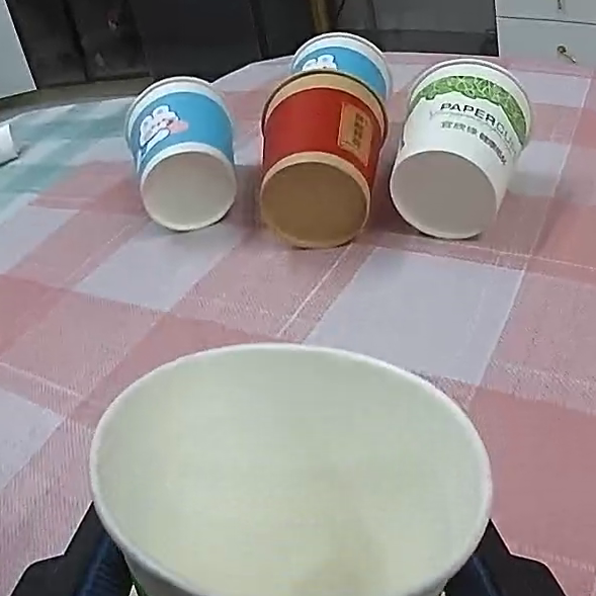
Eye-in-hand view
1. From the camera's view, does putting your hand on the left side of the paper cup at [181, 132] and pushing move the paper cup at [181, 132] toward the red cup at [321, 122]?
yes
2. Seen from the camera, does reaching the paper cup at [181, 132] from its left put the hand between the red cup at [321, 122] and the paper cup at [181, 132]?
no
